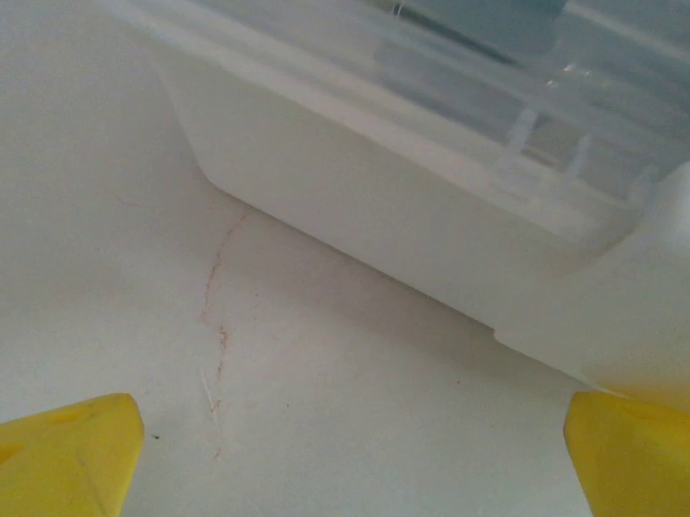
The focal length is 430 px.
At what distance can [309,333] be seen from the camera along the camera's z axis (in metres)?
0.12

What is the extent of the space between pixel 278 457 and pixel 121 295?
0.06m

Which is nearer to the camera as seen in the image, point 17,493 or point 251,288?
point 17,493

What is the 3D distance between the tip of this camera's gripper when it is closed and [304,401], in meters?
0.03

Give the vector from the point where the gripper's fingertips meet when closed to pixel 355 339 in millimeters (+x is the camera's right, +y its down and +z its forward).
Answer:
(1, -11, 30)

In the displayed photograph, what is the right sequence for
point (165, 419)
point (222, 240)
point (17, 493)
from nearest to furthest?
point (17, 493), point (165, 419), point (222, 240)

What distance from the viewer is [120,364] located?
0.374ft

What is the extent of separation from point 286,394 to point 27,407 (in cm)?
6.6

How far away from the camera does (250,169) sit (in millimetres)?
107

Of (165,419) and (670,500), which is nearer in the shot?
(670,500)

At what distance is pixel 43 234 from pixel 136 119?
4.8 centimetres

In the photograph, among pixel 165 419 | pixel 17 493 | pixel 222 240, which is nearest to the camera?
pixel 17 493

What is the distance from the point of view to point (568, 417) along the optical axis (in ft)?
0.31

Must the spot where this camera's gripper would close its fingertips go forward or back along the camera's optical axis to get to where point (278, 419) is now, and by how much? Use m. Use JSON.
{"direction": "forward", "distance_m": 0.020}

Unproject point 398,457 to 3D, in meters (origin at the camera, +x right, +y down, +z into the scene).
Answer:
(0.014, 0.054, 0.113)

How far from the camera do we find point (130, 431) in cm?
9.1

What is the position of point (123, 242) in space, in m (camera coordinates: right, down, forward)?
(-0.067, -0.005, 0.127)

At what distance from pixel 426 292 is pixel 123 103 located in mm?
121

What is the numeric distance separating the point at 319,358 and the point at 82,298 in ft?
0.23

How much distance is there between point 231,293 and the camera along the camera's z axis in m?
0.12

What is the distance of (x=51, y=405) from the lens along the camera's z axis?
0.11 meters

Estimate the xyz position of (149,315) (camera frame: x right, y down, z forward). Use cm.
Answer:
(-5.6, 1.6, 12.0)

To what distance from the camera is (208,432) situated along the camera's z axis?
4.34 inches

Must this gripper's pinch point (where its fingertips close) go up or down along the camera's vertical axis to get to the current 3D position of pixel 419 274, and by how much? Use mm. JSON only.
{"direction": "up", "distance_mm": 31}

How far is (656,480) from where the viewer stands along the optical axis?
0.223 ft

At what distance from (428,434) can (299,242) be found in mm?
67

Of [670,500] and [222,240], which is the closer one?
[670,500]
